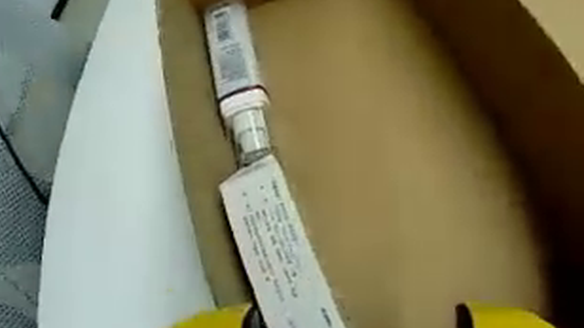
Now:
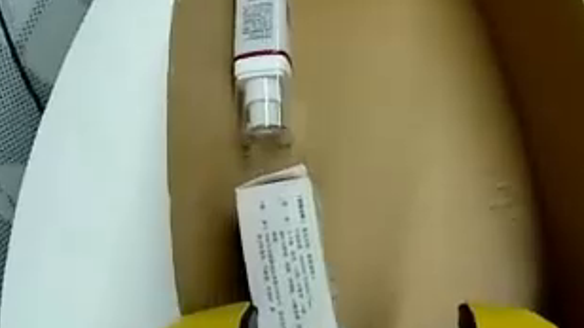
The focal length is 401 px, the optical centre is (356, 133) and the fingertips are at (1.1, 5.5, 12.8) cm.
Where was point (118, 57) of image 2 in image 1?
[113, 123]
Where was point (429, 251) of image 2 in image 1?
[422, 234]
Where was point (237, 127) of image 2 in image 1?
[234, 158]
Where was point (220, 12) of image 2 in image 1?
[199, 64]
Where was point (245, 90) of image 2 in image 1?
[233, 124]
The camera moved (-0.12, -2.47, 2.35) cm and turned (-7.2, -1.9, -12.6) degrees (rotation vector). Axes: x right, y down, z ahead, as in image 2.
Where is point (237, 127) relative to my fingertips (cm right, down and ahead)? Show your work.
Match in image 1: (234, 158)
Lens distortion: small
Corrected for the turn = (234, 158) rotated by (7.2, 1.9, 12.6) degrees = (251, 82)
Shift in y = 82 - 127 = -45 px
Pixels from centre = 82 - 133 = -51 px
Depth = (focal length * move down - pixels from centre * move ahead) / shift = (401 * (-2.47) - (-51) * 2.35) / (-45) = (-990.47 - (-119.85)) / (-45) = -870.62 / (-45) = 19.3 cm
Right of the camera: about -5.9 cm
Down from the camera: about -0.3 cm
Offset = (right, down, depth) - fingertips = (-5.9, -0.3, 19.3) - (1.1, 5.5, 12.8) = (-7.0, -5.8, 6.5) cm
Between the fingers? no
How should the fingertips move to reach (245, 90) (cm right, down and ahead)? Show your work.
Match in image 1: (233, 124)
Lens distortion: small
Corrected for the turn = (233, 124) rotated by (7.2, 1.9, 12.6) degrees = (256, 48)
Shift in y = 48 - 90 = -42 px
Pixels from centre = 48 - 133 = -85 px
Depth = (focal length * move down - pixels from centre * move ahead) / shift = (401 * (-2.47) - (-85) * 2.35) / (-42) = (-990.47 - (-199.75)) / (-42) = -790.72 / (-42) = 18.8 cm
Right of the camera: about -5.4 cm
Down from the camera: about -2.1 cm
Offset = (right, down, depth) - fingertips = (-5.4, -2.1, 18.8) - (1.1, 5.5, 12.8) = (-6.5, -7.6, 6.0) cm
Between the fingers? no
